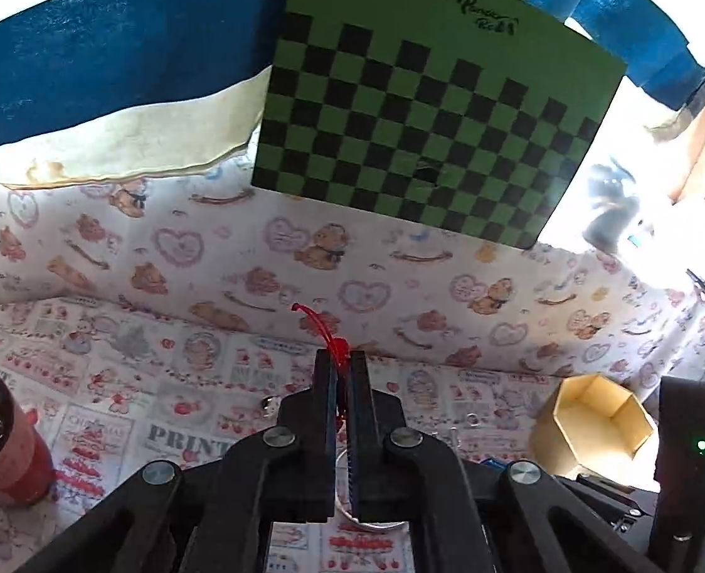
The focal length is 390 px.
the surface at (161, 275) camera range: 10 inches
foreground pick, the surface at (136, 309) vs the surface at (212, 222): the surface at (212, 222)
farther-by the surface at (434, 371) vs the surface at (76, 230): 4 inches
front-most of the surface at (81, 34), the surface at (285, 124): the surface at (81, 34)
